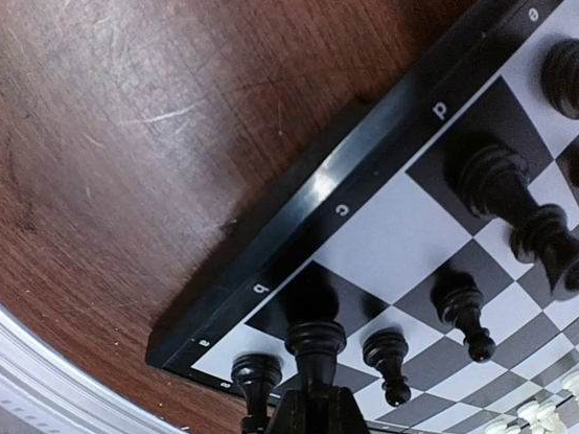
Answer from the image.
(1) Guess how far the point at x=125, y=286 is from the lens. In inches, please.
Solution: 4.5
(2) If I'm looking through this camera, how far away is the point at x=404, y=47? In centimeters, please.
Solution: 7.5
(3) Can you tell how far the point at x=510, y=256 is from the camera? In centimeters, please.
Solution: 9.3
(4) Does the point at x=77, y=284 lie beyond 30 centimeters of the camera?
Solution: No
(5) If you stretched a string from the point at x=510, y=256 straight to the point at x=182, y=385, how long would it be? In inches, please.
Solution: 5.9
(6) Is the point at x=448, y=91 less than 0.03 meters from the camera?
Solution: No
